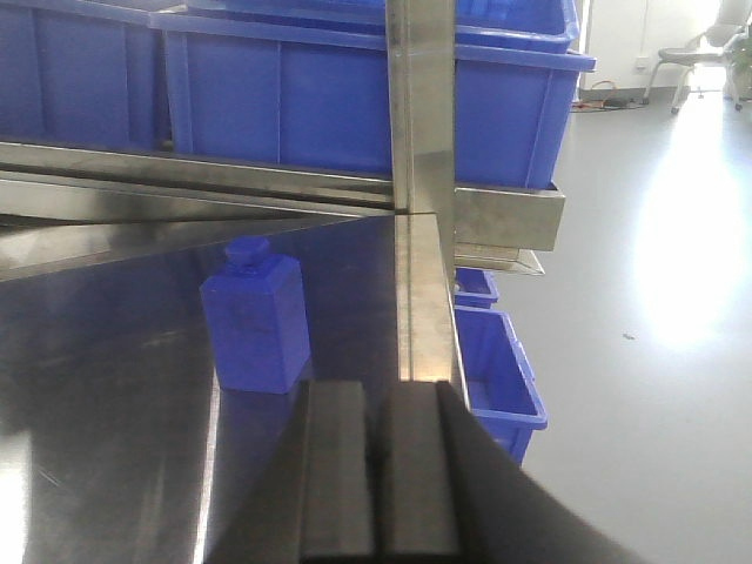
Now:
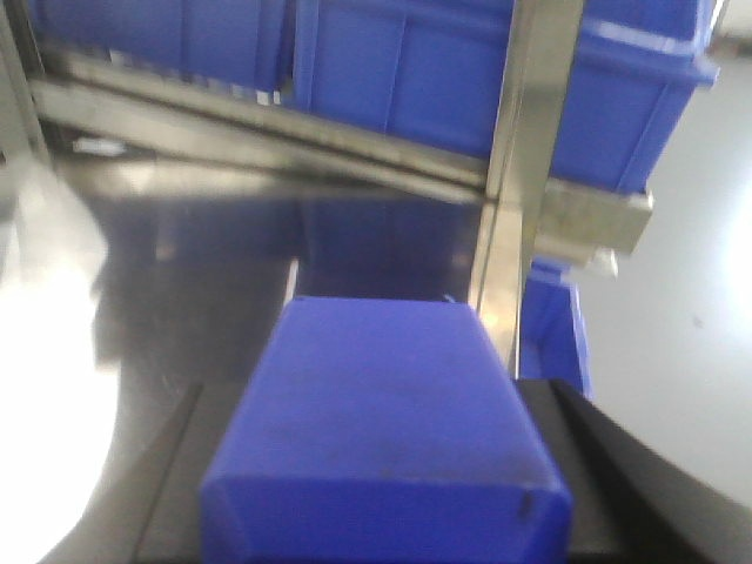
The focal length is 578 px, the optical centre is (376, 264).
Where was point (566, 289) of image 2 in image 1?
[498, 315]
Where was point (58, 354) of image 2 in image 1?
out of view
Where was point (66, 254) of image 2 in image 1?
out of view
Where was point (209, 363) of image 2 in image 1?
[86, 428]
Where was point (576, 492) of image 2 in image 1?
on the gripper
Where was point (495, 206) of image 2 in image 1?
[406, 216]
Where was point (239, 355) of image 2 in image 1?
[124, 412]
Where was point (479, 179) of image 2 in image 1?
[386, 198]
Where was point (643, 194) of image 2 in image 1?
[552, 187]
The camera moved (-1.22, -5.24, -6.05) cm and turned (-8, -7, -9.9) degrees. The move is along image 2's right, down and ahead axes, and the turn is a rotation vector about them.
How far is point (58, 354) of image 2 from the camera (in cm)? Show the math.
Same point in image 1: out of view, so can't triangulate
Depth ~ 42.0 cm
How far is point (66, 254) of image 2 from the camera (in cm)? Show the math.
Same point in image 1: out of view, so can't triangulate
Depth ~ 52.5 cm
